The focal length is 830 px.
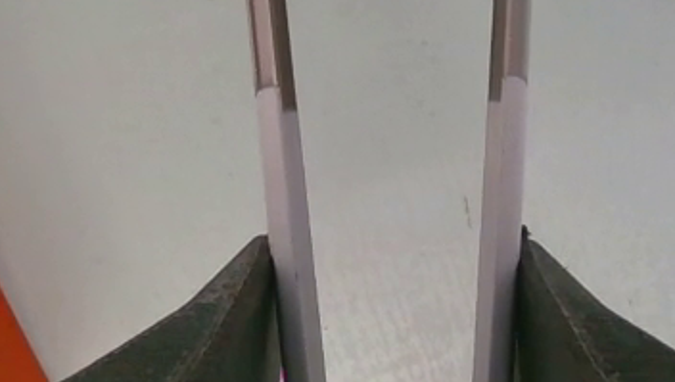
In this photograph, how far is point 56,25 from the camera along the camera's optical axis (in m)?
0.227

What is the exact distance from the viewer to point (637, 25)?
0.206 metres

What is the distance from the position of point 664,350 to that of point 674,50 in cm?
13.6

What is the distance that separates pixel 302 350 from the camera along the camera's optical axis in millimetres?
140

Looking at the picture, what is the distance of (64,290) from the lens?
254 mm

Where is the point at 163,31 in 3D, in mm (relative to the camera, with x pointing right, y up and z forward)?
(-46, 42, 223)

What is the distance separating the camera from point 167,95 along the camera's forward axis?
0.229 m

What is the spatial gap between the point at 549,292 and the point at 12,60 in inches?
6.88

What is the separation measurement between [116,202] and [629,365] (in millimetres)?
182

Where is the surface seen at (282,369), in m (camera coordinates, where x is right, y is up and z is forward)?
(-0.009, -0.029, 0.139)

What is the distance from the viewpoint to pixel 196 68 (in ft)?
0.739

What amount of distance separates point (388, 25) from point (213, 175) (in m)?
0.065

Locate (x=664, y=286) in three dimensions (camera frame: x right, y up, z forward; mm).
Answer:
(93, -27, 229)

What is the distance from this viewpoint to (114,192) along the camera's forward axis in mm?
241

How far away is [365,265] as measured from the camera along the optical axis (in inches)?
9.39

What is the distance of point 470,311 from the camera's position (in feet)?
0.785
